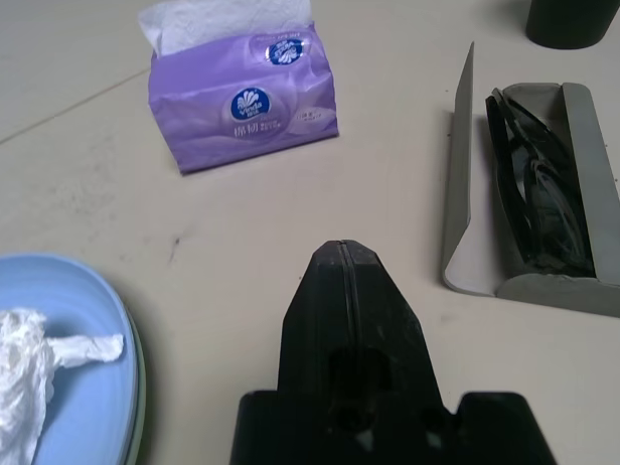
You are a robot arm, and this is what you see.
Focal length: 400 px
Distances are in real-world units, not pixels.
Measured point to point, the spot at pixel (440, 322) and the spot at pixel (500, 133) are 12.0 centimeters apart.
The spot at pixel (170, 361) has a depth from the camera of 19.9 centimeters.
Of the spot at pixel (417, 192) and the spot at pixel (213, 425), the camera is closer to the spot at pixel (213, 425).
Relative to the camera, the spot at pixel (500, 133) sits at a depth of 23.1 centimeters.
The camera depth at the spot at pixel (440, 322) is 19.2 centimeters.
